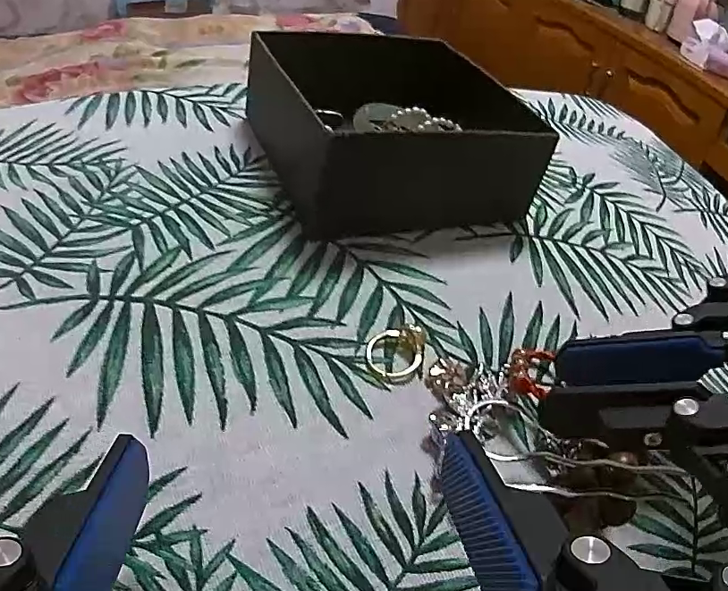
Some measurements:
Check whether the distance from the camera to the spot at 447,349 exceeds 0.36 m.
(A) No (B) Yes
(A) No
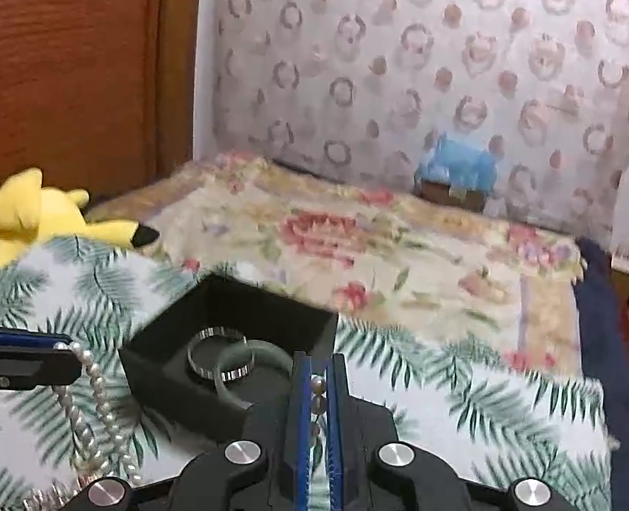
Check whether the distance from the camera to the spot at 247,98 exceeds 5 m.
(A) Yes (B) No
(B) No
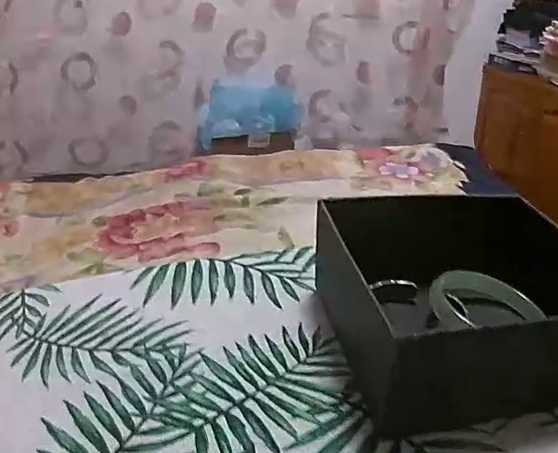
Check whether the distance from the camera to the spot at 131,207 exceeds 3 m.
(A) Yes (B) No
(B) No
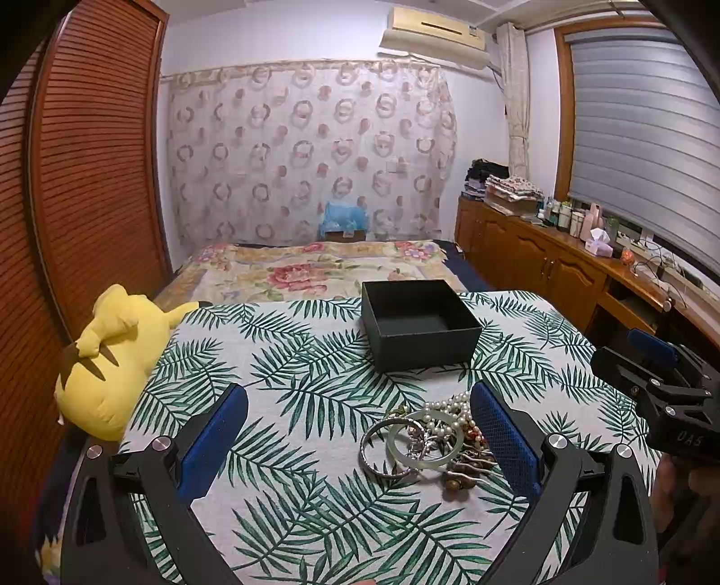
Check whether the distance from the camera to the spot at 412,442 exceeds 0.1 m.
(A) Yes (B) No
(A) Yes
